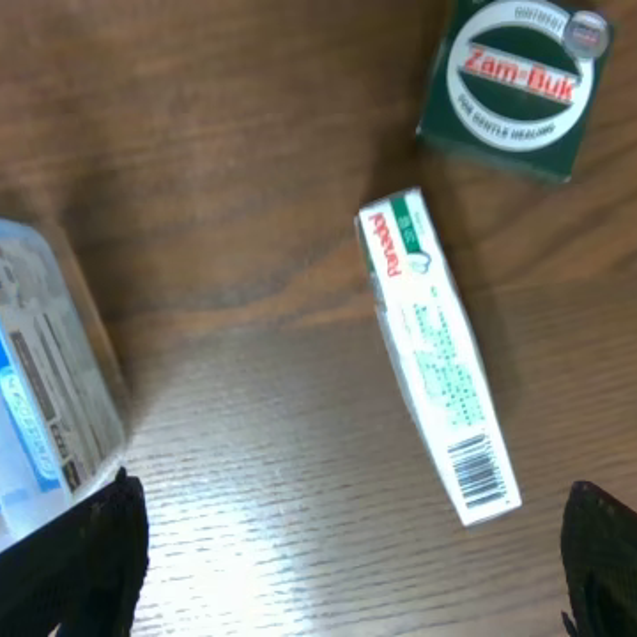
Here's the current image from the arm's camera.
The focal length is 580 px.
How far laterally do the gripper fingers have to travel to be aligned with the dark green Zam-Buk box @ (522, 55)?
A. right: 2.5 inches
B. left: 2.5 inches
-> A
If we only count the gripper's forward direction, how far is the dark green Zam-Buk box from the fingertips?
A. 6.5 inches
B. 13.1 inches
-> A
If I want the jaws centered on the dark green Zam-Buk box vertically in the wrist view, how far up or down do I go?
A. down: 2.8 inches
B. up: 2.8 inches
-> B
